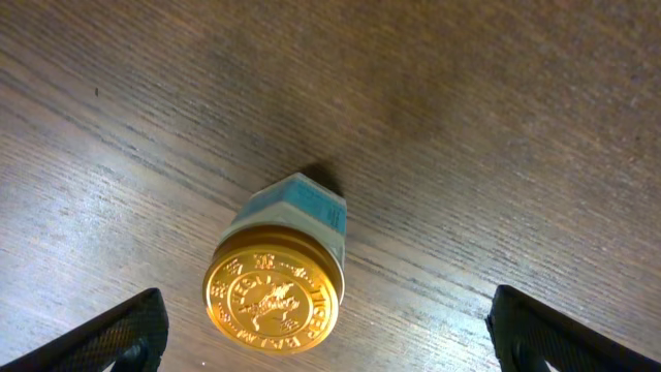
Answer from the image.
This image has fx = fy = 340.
[INFO] depth of the container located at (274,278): 3.5 inches
[INFO] TCP centering move for the container: 0.6 inches left; 0.4 inches up
